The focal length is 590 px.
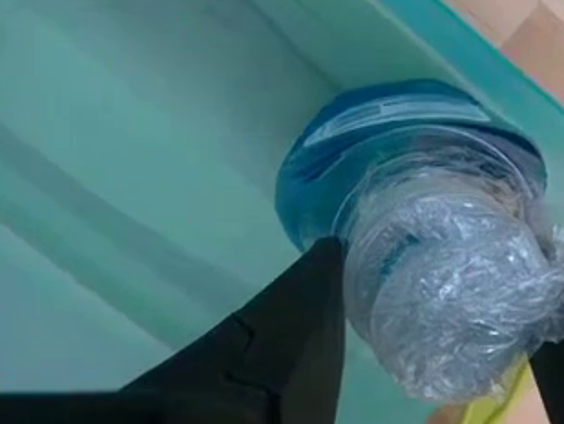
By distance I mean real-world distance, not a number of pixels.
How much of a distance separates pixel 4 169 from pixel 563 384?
239mm

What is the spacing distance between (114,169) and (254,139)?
59mm

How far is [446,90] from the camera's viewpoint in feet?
0.735

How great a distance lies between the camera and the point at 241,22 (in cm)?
23.4

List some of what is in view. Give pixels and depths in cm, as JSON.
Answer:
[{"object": "green tray", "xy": [81, 81], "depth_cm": 24.8}, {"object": "wrapped cap", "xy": [455, 282], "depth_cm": 9.4}]

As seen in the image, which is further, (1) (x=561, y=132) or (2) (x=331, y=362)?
(1) (x=561, y=132)

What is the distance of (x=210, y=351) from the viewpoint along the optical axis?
0.069 metres

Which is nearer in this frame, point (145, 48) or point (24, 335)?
point (145, 48)

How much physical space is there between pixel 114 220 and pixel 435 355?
0.627 feet

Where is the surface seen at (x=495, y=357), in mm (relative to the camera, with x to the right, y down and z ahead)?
(34, 23, 92)

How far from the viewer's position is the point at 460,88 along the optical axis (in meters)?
0.226

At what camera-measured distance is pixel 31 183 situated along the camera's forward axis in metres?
0.262

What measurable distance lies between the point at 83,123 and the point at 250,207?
7.4 cm

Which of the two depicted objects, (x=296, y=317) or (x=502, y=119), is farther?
(x=502, y=119)

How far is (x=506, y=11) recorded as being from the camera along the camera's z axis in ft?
0.715

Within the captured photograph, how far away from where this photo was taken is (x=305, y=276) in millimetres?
88

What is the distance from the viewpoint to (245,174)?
0.249 meters

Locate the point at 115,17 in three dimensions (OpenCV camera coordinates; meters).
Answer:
(-0.063, -0.076, 0.240)
